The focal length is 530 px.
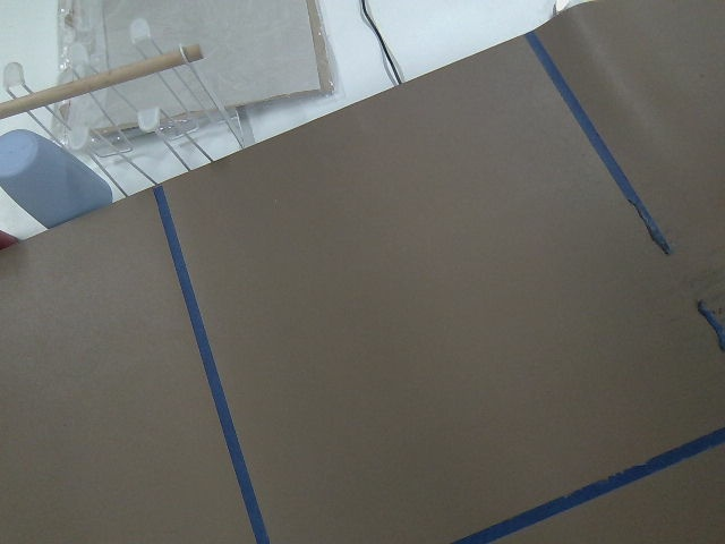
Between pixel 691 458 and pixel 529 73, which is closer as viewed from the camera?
pixel 691 458

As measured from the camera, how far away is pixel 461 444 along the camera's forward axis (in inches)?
16.79

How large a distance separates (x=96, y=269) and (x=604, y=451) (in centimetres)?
47.7

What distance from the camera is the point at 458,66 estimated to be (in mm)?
524

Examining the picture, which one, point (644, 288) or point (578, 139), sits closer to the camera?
point (644, 288)

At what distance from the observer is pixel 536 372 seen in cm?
43.5

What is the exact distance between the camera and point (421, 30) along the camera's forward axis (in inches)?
26.13

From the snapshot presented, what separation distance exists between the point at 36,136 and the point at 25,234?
198 mm

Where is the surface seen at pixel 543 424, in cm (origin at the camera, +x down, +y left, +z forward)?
(12.0, -14.5, 42.4)

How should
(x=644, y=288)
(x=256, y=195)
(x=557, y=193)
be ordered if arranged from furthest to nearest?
(x=256, y=195)
(x=557, y=193)
(x=644, y=288)

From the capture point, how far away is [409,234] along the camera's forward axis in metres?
0.48

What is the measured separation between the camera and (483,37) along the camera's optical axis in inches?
25.62

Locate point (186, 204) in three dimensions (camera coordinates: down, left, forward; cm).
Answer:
(-6.9, 17.3, 51.5)

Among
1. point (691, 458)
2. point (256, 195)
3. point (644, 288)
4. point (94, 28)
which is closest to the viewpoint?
point (691, 458)

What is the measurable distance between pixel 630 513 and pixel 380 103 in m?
0.42

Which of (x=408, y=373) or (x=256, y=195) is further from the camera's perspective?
(x=256, y=195)

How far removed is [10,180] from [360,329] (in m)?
0.35

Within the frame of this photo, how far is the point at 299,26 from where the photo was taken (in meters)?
0.67

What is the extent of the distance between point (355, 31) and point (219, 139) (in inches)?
8.80

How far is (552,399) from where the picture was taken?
42.8 centimetres

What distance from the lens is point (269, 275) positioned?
48.5 cm

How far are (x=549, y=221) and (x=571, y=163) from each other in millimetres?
61

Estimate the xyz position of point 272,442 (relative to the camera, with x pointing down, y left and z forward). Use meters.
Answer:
(0.141, 0.076, 0.443)
